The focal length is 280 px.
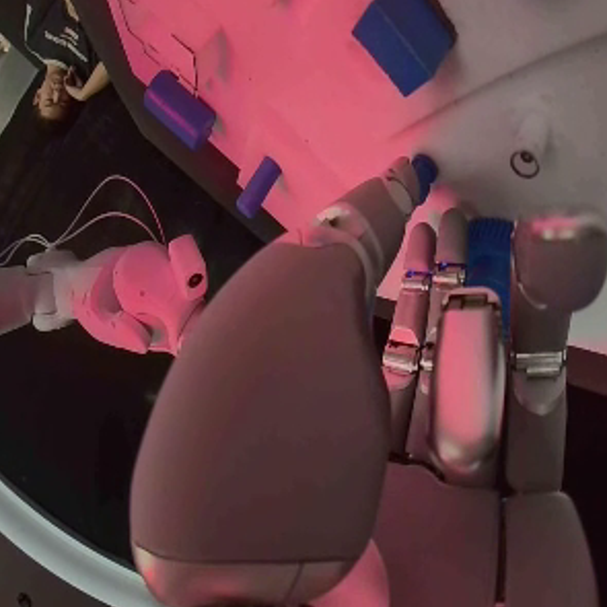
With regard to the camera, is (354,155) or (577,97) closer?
(577,97)

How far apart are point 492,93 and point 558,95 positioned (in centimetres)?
2.4

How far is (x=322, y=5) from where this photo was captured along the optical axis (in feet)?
0.266

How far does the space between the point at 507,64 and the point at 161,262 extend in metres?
0.343

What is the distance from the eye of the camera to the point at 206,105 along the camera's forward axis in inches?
8.25

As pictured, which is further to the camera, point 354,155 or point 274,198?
point 274,198

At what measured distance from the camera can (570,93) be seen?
0.049 meters

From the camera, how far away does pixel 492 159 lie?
0.093m

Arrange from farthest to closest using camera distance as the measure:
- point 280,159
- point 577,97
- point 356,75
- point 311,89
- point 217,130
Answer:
1. point 217,130
2. point 280,159
3. point 311,89
4. point 356,75
5. point 577,97

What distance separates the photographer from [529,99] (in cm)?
6.2

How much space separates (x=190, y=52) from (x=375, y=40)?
0.117m

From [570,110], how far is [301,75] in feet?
0.390

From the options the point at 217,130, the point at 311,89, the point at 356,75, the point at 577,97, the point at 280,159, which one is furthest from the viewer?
the point at 217,130

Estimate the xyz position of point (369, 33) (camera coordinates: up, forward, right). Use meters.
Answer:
(0.057, 0.058, 0.015)

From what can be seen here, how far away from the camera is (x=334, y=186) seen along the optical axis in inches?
7.47

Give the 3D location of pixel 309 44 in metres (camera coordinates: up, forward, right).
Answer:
(0.091, 0.102, -0.001)

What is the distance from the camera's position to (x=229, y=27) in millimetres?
121

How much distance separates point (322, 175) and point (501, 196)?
0.118m

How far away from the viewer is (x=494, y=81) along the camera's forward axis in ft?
0.214

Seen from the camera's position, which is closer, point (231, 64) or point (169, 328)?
point (231, 64)

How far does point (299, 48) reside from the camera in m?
0.108

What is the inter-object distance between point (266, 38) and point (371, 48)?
8.2cm

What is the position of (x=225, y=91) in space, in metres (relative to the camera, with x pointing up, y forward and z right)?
(0.123, 0.180, -0.061)
